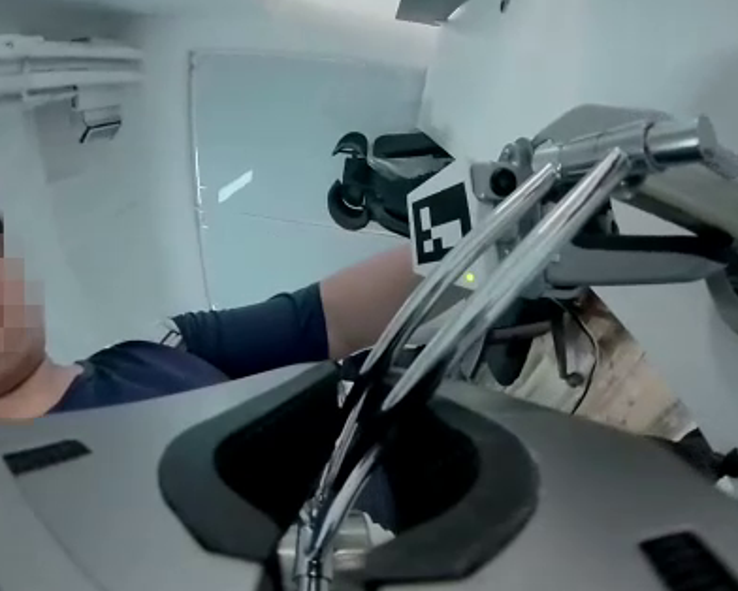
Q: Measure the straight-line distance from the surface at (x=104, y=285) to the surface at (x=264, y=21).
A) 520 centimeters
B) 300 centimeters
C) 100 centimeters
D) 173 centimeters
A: B
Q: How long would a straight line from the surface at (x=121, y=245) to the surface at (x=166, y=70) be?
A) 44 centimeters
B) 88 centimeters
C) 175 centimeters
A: C
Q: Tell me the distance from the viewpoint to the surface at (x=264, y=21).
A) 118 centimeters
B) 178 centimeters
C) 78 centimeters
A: A
